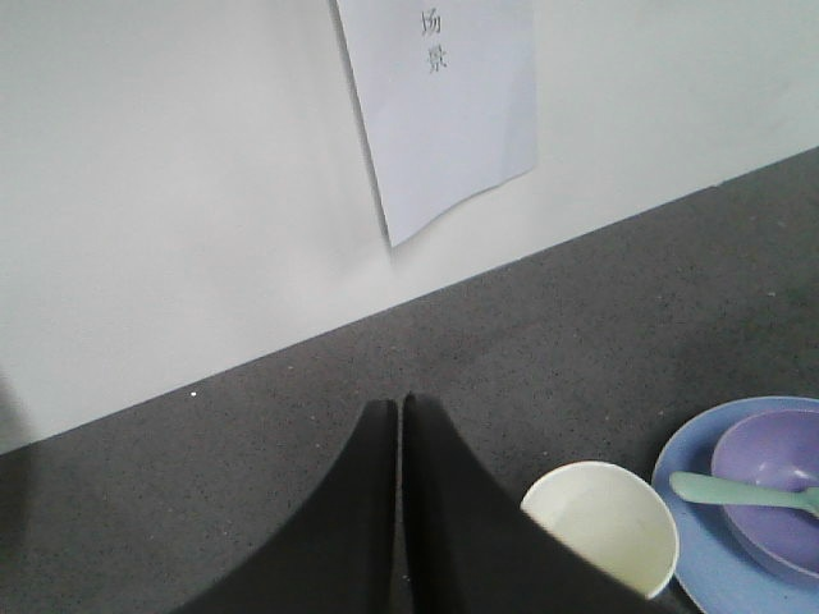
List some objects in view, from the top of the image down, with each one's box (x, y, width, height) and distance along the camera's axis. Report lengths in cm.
1. white paper sheet: [337, 0, 199, 246], 58.5 cm
2. blue plate: [653, 397, 166, 217], 44.0 cm
3. purple bowl: [712, 409, 107, 176], 48.9 cm
4. white cup: [521, 460, 159, 139], 40.2 cm

